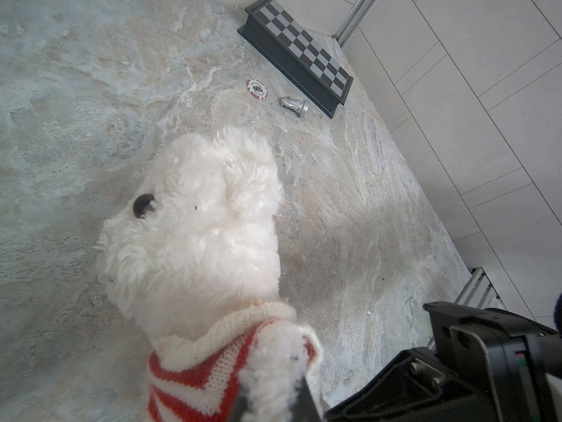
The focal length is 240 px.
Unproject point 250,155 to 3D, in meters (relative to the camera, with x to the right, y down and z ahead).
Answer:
(-0.020, -0.032, 0.150)

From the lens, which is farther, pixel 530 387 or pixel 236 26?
pixel 236 26

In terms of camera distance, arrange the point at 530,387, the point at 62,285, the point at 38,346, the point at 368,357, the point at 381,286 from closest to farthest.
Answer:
the point at 530,387, the point at 38,346, the point at 62,285, the point at 368,357, the point at 381,286

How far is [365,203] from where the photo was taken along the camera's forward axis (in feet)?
1.554

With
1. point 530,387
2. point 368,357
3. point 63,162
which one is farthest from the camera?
point 368,357

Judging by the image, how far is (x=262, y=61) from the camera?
0.482m

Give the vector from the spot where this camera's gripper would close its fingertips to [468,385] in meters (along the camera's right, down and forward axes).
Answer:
(0.098, 0.025, 0.025)

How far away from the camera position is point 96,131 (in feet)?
0.852

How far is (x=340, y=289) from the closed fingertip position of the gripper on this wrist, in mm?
282

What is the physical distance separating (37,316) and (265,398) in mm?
222

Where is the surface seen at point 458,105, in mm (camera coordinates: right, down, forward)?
(427, -235, 599)

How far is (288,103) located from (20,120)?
0.363 m

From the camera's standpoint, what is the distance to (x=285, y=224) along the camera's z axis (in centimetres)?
34.6

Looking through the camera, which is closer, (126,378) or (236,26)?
(126,378)

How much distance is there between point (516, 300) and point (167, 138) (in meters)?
0.835

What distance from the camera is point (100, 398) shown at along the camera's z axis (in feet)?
0.575

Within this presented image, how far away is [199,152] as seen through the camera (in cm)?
13.8

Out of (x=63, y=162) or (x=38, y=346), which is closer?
(x=38, y=346)

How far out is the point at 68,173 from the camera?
0.750 feet

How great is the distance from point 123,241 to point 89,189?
0.170m

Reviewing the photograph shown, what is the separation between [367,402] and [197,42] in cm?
49.7

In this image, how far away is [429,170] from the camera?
0.667 meters

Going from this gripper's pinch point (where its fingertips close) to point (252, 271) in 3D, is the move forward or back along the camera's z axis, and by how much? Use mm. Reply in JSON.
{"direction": "forward", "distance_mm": 36}

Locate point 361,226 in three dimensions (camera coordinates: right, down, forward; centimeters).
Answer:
(14.9, 2.9, 44.0)

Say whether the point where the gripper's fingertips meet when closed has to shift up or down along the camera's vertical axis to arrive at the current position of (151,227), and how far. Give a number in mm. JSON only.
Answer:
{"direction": "up", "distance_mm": 48}

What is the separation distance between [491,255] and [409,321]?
37.6 centimetres

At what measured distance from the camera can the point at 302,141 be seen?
1.466 ft
